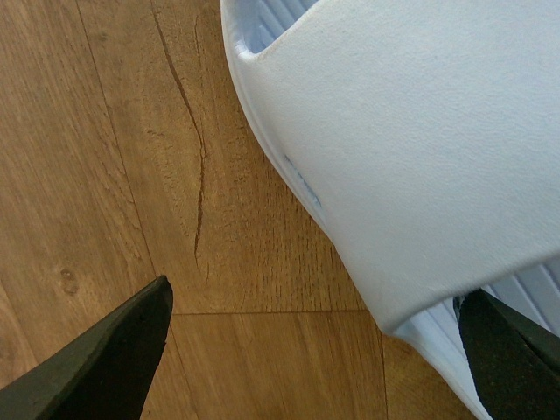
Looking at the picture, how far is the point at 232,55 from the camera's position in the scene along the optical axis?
10.8 cm

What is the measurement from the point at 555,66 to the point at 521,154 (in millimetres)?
16

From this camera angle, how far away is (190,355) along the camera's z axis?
7.54 inches

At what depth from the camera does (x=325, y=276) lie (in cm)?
15.4

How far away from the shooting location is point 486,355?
0.085 meters

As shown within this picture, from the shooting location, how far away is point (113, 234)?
17.5 centimetres

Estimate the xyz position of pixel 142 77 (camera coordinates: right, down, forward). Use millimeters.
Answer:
(-56, -57, 143)

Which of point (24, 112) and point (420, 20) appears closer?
point (420, 20)

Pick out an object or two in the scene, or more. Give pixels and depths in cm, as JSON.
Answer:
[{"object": "slipper", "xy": [420, 149], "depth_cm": 7.1}]

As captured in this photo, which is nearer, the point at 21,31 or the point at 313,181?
the point at 313,181

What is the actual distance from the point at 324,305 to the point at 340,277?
0.67 inches

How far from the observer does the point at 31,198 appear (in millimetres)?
180

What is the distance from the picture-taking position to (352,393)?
0.173 metres

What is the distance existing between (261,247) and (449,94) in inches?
4.15

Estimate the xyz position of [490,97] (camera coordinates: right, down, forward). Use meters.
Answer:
(0.040, -0.022, 0.065)

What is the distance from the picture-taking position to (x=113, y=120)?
0.501ft

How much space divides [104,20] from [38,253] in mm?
129

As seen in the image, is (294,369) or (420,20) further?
(294,369)
